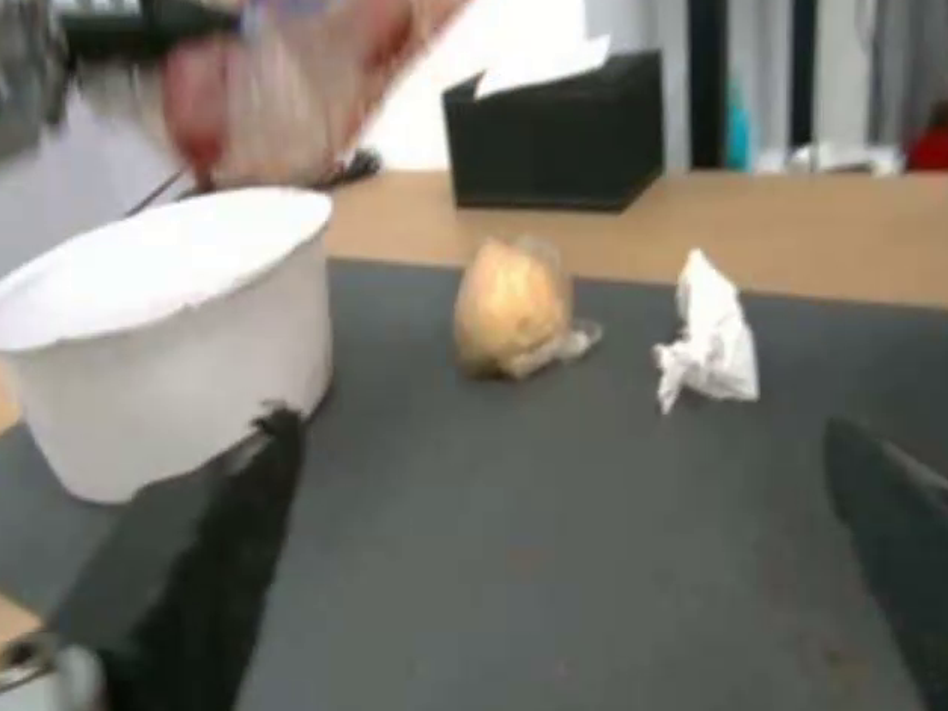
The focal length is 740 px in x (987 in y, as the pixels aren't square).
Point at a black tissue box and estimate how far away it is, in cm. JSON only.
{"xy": [575, 142], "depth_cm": 71.4}
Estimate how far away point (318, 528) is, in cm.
40.4
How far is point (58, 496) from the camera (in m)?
0.469
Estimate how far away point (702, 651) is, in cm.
30.0
